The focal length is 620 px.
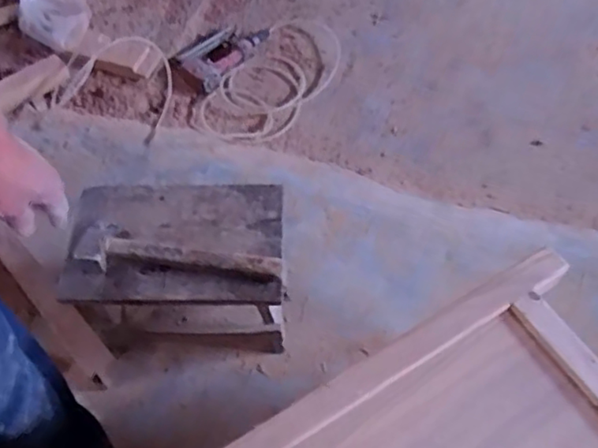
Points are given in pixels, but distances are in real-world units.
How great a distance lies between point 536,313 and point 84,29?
158.0 cm

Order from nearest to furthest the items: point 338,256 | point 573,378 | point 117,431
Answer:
point 573,378 → point 117,431 → point 338,256

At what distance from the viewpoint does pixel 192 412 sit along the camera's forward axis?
1.13m

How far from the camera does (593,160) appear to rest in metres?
1.56

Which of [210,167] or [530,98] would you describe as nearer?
[210,167]

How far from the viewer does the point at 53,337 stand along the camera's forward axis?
3.965ft

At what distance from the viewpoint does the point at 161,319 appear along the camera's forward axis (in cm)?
125.1

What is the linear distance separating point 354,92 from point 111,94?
679 millimetres

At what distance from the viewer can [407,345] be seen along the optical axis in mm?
724

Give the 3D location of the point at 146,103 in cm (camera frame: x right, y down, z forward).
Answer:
(-42.5, -33.5, 172.0)

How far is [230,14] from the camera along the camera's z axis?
193.5 centimetres

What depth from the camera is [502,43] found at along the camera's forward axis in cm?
177.0

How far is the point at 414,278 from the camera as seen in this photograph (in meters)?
1.31

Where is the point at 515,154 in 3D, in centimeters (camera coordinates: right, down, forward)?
(55.0, -17.7, 156.9)

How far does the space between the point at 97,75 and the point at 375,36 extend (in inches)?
32.91

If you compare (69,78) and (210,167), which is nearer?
(210,167)

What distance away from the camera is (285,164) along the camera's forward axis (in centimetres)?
153.1

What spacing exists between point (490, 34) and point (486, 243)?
74.4 centimetres

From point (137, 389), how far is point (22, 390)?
0.45 m

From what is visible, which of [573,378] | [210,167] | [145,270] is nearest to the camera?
[573,378]

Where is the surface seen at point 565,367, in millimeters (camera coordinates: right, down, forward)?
(303, 164, 704)

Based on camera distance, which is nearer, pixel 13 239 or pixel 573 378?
pixel 573 378

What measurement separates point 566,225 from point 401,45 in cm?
76.2
